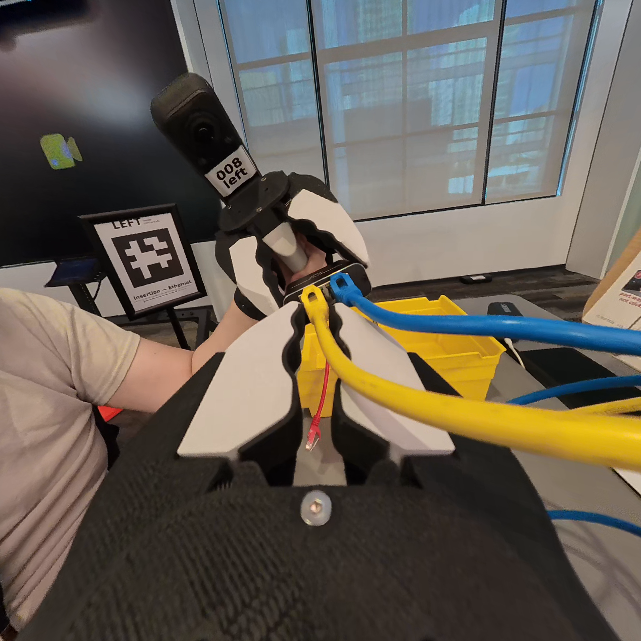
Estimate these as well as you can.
Does the point at (290, 7) or the point at (196, 89) sit farther from the camera? Use a full sentence.
Of the pair the point at (290, 7) and the point at (196, 89), the one farther out is the point at (290, 7).
Report the point-to-point distance between the point at (585, 403) and the point at (554, 94). [m] Use a full sentence.
The real-world distance between the point at (585, 403) and the point at (554, 94) is approximately 3.353 metres.
how far is the point at (290, 7) from the point at (437, 104) in real life
[m] Use a full sentence.
Measured point to point, the point at (437, 104) and the point at (290, 7) are 1.436 metres apart.
Estimate depth: the point at (585, 403). [m] Use a full sentence.
The estimated depth of the point at (585, 403) from the camera is 0.384 metres.
So is the point at (437, 104) further from the camera than 5 metres, would you say?
No.
How far back from the lens is the point at (324, 480) (m)? Use a full sentence.
From the viewpoint of this photo, the point at (324, 480) is 0.333 metres away.
what is distance of the point at (623, 326) to the camera
[m] Use a full sentence.
The distance between the lens and the point at (623, 326) is 0.274 metres.
